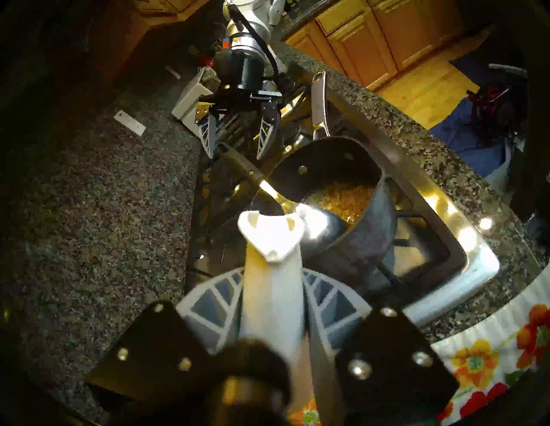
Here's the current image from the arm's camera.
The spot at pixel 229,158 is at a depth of 12 inches.
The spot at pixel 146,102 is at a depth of 32 inches.
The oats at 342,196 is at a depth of 11 inches.
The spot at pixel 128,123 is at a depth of 26 inches.
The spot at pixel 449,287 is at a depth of 7 inches.
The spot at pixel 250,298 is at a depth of 3 inches.
